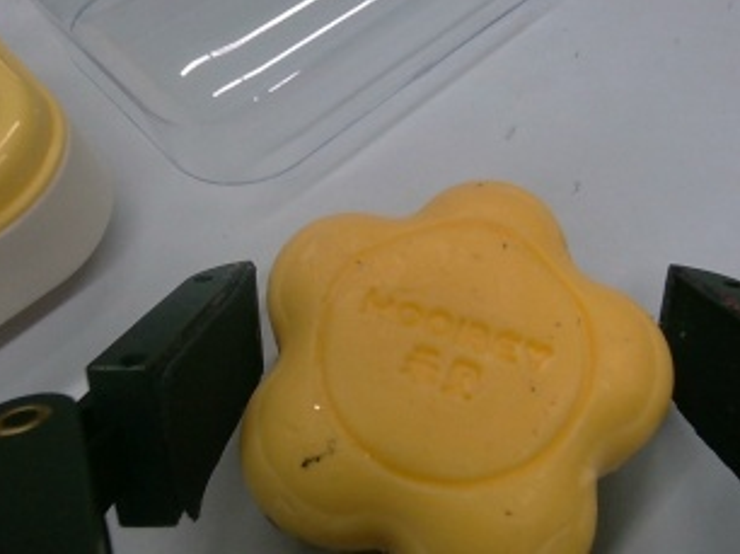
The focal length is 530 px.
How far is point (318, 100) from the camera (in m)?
0.140
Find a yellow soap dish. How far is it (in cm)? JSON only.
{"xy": [1, 209], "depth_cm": 8.7}
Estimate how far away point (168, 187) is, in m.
0.127
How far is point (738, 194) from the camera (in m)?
0.126
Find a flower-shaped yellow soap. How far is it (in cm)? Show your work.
Position in the image: (465, 390)
Opposite edges: (274, 368), (671, 368)
Size in pixels = 671 − 274 = 397 px
Real size ≈ 5.6 cm
Distance from the camera = focal length × real size / size in pixels = 530 × 5.6 / 397 = 7.5 cm
